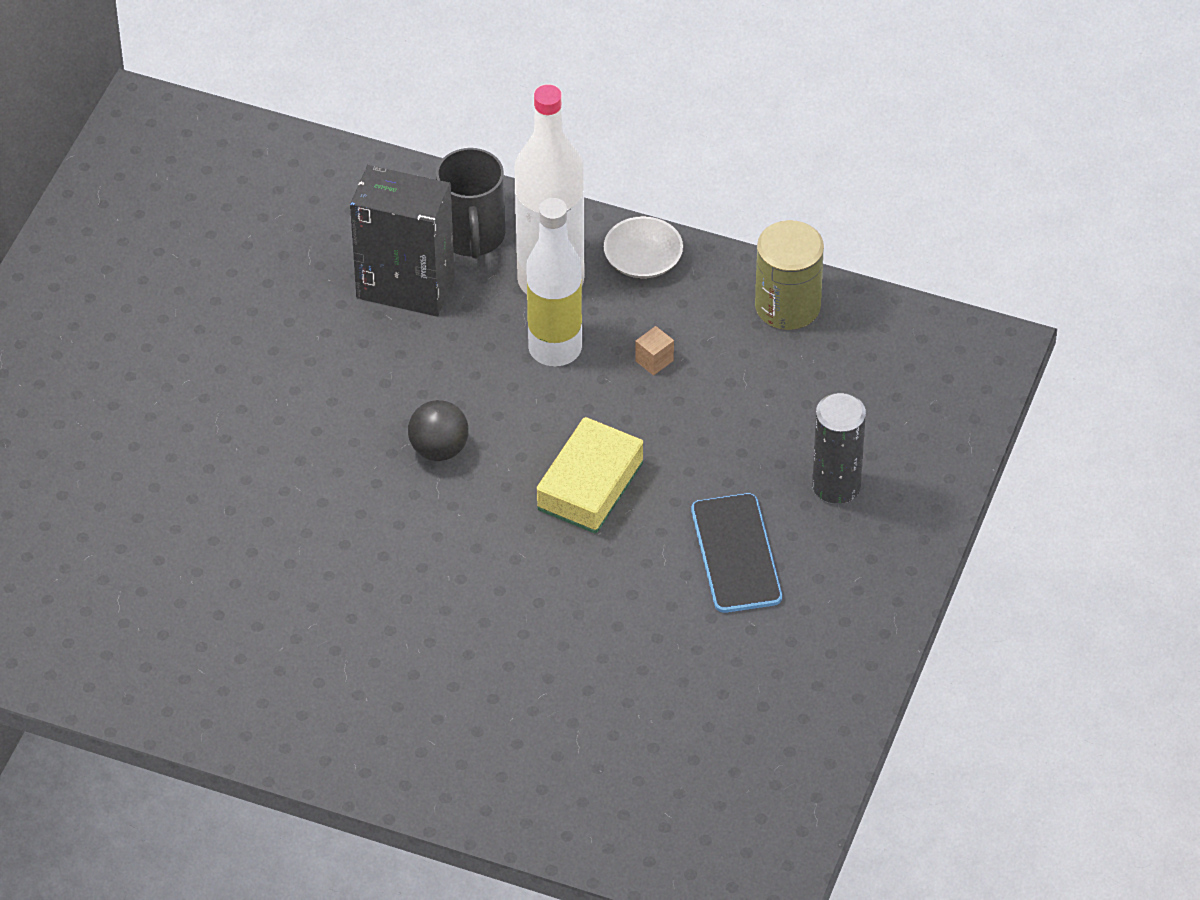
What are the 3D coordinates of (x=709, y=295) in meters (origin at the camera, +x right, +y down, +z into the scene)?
(0.124, -0.175, 5.153)

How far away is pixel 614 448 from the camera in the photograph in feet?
16.283

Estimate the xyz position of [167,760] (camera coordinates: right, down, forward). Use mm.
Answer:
(-451, 324, 4754)

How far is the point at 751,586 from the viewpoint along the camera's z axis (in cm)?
488.4

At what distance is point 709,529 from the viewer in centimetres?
493.2

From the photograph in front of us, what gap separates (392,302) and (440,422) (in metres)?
0.235

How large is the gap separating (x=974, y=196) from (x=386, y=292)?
1.383 m

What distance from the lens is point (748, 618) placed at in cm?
486.7

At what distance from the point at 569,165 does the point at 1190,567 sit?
1266mm

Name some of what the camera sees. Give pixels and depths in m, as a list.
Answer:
- ball (438, 430): 4.954 m
- phone (736, 553): 4.912 m

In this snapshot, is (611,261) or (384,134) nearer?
(611,261)

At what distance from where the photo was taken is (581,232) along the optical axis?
509.1 centimetres

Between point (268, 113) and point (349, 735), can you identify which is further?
point (268, 113)

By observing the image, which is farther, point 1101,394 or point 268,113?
point 1101,394

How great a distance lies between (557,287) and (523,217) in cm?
11.4

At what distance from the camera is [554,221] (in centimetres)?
492.1

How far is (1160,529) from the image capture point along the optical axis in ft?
19.383

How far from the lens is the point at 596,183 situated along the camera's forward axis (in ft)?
20.634
